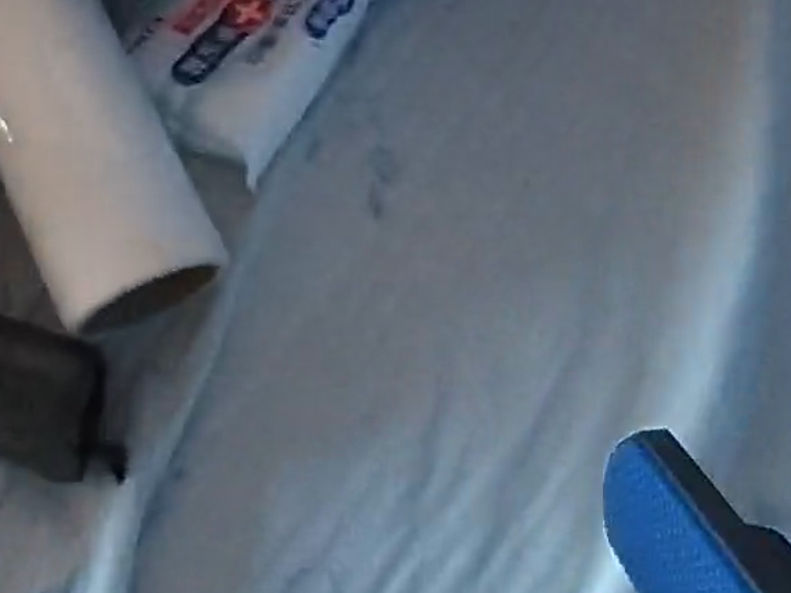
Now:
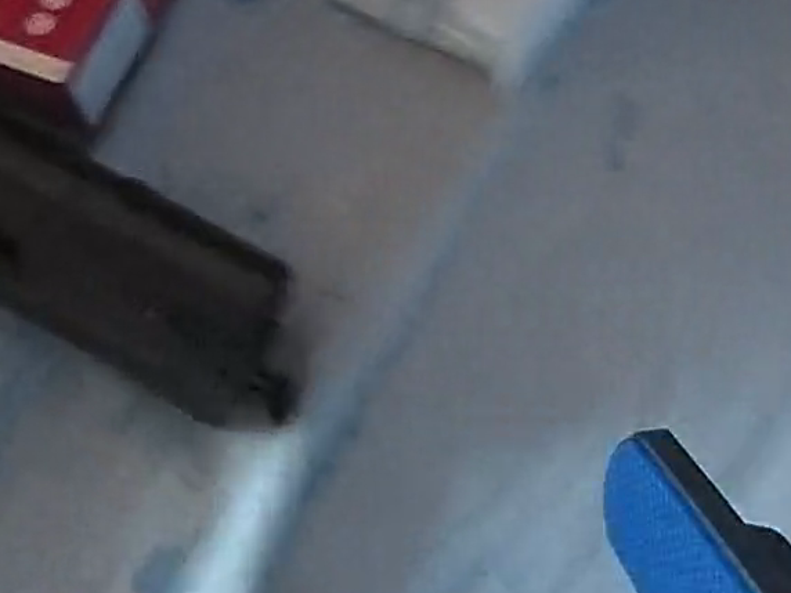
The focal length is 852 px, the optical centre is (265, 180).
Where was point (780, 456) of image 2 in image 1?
[570, 437]
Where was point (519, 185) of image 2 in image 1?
[290, 251]
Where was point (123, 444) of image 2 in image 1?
[4, 517]
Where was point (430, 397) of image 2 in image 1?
[237, 440]
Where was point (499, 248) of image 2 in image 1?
[279, 307]
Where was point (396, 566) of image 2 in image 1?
[232, 579]
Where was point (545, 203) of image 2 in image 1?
[315, 261]
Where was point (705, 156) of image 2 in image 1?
[464, 187]
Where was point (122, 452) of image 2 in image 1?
[4, 523]
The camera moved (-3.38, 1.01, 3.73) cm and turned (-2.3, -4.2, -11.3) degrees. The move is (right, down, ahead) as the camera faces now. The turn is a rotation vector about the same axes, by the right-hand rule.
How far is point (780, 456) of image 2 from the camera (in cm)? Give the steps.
Match in image 1: (570, 437)
Lens distortion: too large to triangulate
Depth by eye ≈ 14.8 cm
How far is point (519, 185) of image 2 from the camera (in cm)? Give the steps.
Match in image 1: (290, 251)
Lens distortion: small
With the camera's turn undone = (290, 251) rotated by (2.3, 4.2, 11.3) degrees = (341, 227)
Disparity in x = 341 − 519 = -178 px
Pixels from centre = 341 − 265 = 76 px
Depth = (focal length × move right − pixels from centre × move ahead) / disparity = (852 × (-3.38) − 76 × 3.73) / (-178) = (-2879.76 − 283.48) / (-178) = -3163.24 / (-178) = 17.8 cm
